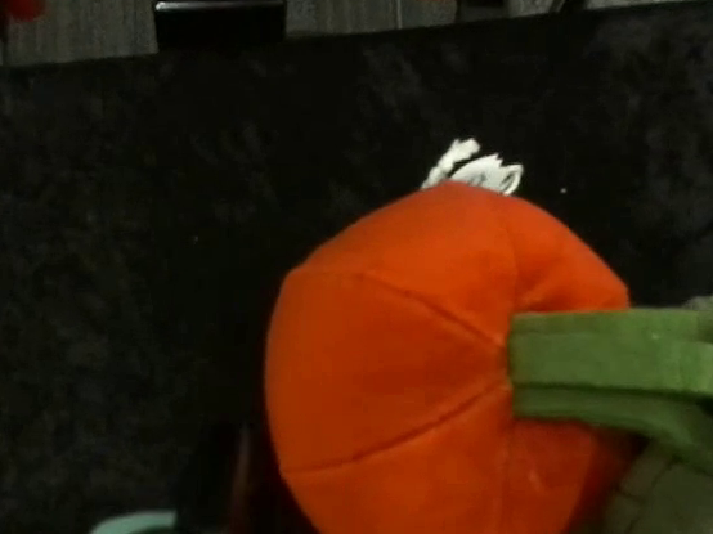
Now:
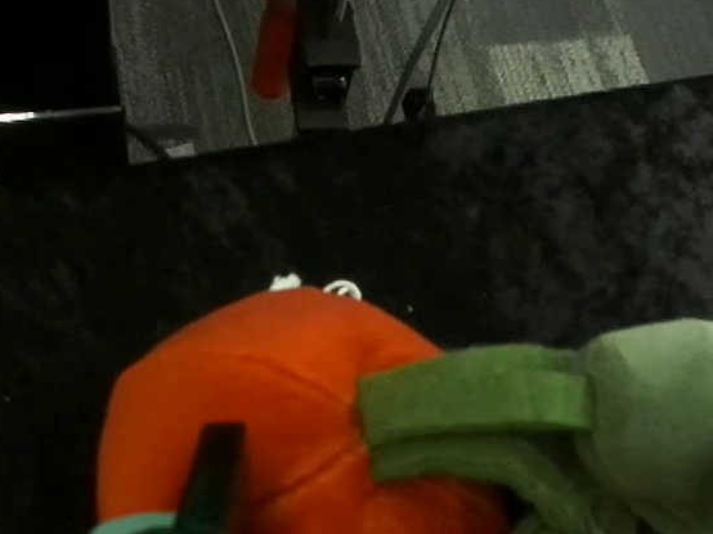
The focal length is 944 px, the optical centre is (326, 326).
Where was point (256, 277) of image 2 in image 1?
[424, 148]
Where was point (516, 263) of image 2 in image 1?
[671, 153]
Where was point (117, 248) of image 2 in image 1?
[298, 114]
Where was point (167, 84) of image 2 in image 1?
out of view
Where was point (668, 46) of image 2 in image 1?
out of view
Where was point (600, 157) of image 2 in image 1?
out of view
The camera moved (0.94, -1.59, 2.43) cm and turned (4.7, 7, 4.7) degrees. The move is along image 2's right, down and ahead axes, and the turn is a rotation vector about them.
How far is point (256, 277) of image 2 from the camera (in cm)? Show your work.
In image 1: (424, 148)
Lens distortion: small
Corrected for the turn = (424, 148) rotated by (-4.7, -7, -4.7) degrees = (296, 225)
Shift in y = 225 - 277 = -52 px
Pixels from centre = 225 - 326 = -101 px
Depth = (focal length · move down - pixels from centre · move ahead) / shift = (944 · (-1.59) - (-101) · 2.43) / (-52) = (-1500.96 - (-245.43)) / (-52) = -1255.53 / (-52) = 24.1 cm
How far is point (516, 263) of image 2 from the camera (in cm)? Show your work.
In image 1: (671, 153)
Lens distortion: small
Corrected for the turn = (671, 153) rotated by (-4.7, -7, -4.7) degrees = (531, 215)
Shift in y = 215 - 263 = -48 px
Pixels from centre = 215 - 326 = -111 px
Depth = (focal length · move down - pixels from centre · move ahead) / shift = (944 · (-1.59) - (-111) · 2.43) / (-48) = (-1500.96 - (-269.73)) / (-48) = -1231.23 / (-48) = 25.7 cm
